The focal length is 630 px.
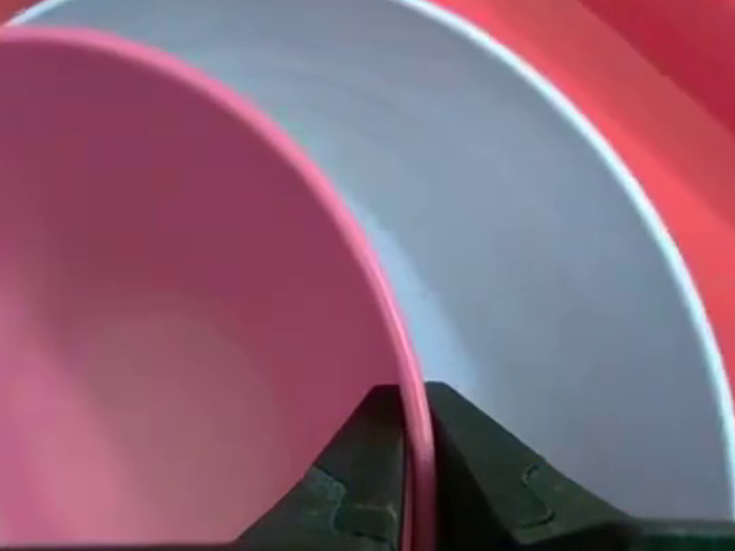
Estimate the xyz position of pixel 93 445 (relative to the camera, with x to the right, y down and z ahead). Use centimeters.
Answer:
(-6.3, 3.9, 14.0)

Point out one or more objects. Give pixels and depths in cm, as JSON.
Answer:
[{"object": "bowl", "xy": [45, 341], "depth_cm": 14.1}]

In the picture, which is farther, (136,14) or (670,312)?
(136,14)

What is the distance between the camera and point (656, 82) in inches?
6.26

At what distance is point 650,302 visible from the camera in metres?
0.123

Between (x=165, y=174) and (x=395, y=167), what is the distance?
0.063 meters

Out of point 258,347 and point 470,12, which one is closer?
point 258,347

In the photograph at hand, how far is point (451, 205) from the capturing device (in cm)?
15.6

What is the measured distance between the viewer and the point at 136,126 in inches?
4.47

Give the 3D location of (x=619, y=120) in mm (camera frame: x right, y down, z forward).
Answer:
(63, -39, 160)

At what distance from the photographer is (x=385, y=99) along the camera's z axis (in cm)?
15.5

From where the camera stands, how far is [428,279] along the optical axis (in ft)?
0.534

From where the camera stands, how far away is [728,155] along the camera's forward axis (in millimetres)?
153

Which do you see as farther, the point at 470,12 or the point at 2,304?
the point at 470,12

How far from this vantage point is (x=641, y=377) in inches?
5.01

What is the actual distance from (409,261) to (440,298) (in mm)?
13

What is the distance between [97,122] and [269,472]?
78 mm

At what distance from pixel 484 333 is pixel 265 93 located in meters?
0.086
